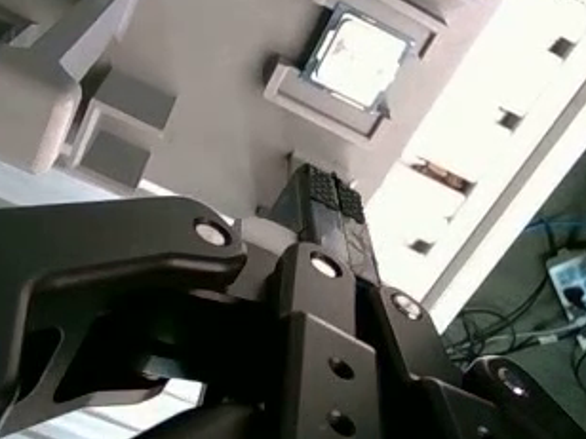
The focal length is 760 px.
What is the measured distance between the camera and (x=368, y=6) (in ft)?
1.08

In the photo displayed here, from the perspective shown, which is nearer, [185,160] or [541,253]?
[185,160]

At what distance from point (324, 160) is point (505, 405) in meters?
0.27

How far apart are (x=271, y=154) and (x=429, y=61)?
3.39 inches

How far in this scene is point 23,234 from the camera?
3.58 inches

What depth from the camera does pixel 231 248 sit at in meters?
0.12

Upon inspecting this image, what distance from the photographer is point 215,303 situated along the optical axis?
11.0 cm

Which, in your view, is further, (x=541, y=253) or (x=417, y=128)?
(x=541, y=253)

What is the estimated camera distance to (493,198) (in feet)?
1.28

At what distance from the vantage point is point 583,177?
4.319 ft

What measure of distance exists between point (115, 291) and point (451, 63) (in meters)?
0.28

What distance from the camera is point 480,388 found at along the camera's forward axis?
0.12 meters

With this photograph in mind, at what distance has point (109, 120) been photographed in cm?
36.0

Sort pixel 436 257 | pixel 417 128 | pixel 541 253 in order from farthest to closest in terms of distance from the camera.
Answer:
1. pixel 541 253
2. pixel 436 257
3. pixel 417 128

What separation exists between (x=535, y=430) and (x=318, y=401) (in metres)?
0.04

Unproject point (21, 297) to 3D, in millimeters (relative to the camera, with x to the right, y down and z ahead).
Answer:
(-30, 9, 81)

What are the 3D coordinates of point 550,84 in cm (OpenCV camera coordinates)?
(12.1, -6.3, 36.1)

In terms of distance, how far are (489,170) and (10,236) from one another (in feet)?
1.06

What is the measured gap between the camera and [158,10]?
0.34 meters

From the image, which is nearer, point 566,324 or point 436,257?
point 436,257

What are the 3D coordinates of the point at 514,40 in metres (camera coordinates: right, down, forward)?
(0.101, -0.081, 0.351)

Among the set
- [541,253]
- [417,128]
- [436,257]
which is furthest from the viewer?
[541,253]

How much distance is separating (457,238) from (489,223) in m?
0.02
